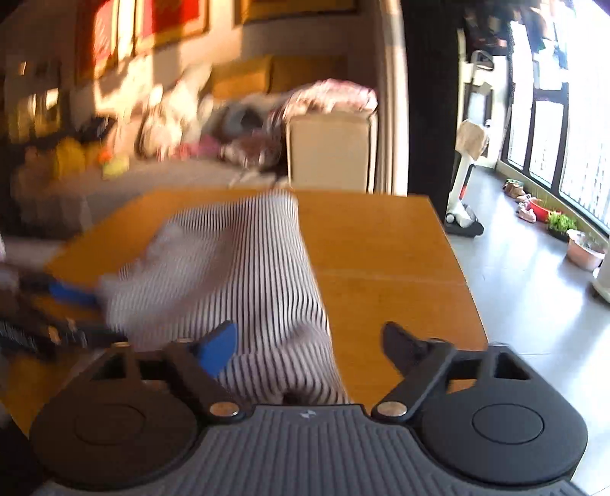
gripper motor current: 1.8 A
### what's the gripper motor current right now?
the gripper motor current is 1.8 A.

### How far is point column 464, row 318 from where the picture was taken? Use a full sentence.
The distance from the camera to point column 464, row 318 is 22.3 centimetres.

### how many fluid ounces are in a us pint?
16 fluid ounces

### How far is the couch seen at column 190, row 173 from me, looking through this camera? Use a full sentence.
The couch seen at column 190, row 173 lies at roughly 98.5 centimetres from the camera.

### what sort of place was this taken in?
it looks like a room in a home, with a bright strip of floor by the windows on the right.

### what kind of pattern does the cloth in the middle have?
it has thin dark and light stripes.

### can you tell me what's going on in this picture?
a robot gripper is in front of a crumpled striped cloth on an orange-brown wooden surface, with a seat piled with soft toys and fabric blurred behind it.

